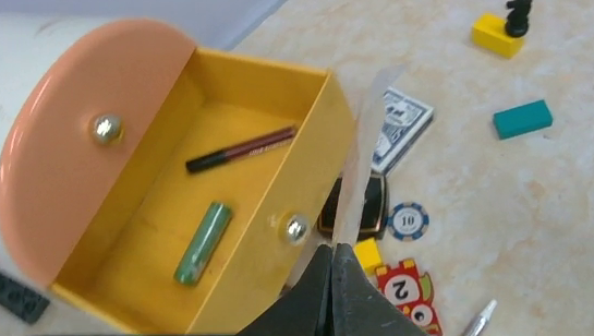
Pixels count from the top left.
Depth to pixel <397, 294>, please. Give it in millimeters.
About 395 millimeters.
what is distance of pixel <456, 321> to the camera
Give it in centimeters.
38.3 centimeters, roughly.
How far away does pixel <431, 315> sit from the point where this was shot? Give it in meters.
0.376 meters from the camera.
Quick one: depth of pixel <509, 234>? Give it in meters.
The depth is 0.404 meters.
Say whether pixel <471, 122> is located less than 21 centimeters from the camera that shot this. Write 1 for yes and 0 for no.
0
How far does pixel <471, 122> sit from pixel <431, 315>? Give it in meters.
My estimate is 0.207 meters.
